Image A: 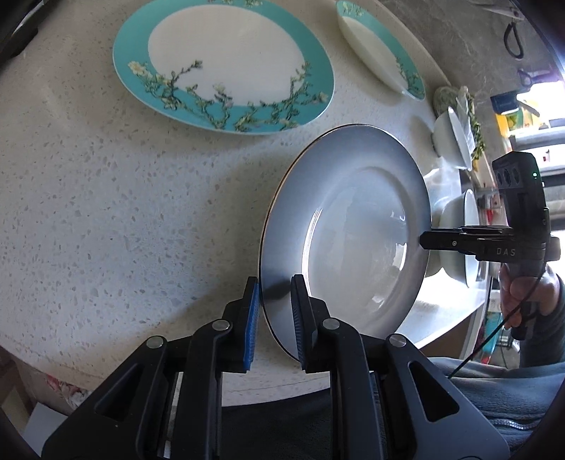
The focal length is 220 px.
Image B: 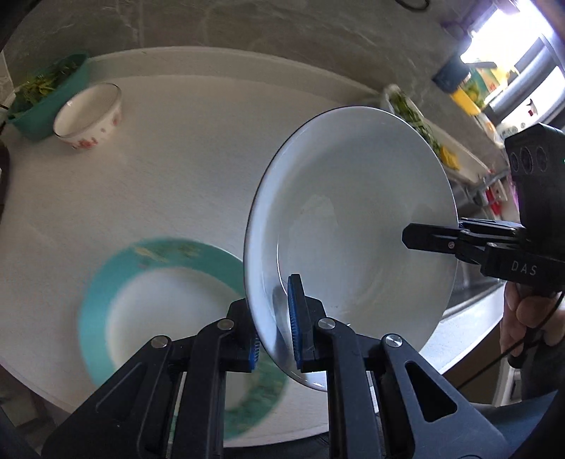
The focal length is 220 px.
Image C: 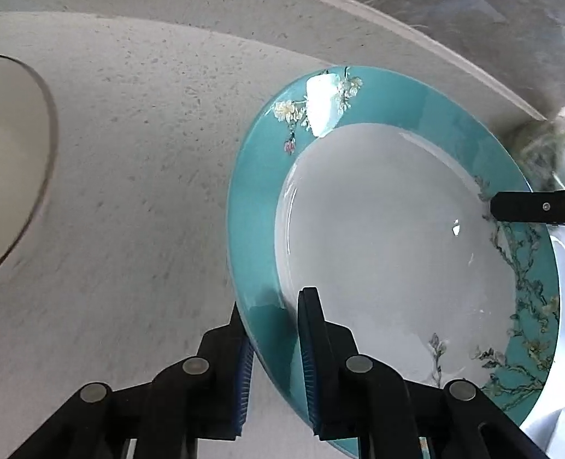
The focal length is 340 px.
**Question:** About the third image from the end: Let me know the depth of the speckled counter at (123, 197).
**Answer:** about 11.4 cm

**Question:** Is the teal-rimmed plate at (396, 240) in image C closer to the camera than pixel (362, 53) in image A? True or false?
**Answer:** true

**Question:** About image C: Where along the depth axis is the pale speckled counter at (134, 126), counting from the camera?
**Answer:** about 20.6 cm

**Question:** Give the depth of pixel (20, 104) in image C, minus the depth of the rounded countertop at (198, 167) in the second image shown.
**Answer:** -9.6 cm

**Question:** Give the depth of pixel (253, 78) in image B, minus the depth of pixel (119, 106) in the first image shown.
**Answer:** 25.2 cm

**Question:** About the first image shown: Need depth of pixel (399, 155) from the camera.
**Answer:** about 16.5 cm

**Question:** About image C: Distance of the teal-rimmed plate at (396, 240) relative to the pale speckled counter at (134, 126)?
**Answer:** about 18.1 cm

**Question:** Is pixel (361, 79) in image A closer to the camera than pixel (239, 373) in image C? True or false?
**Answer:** false

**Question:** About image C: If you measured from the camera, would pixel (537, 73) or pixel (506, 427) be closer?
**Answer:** pixel (506, 427)

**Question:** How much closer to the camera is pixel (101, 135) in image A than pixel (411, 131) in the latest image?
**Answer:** 8.5 cm

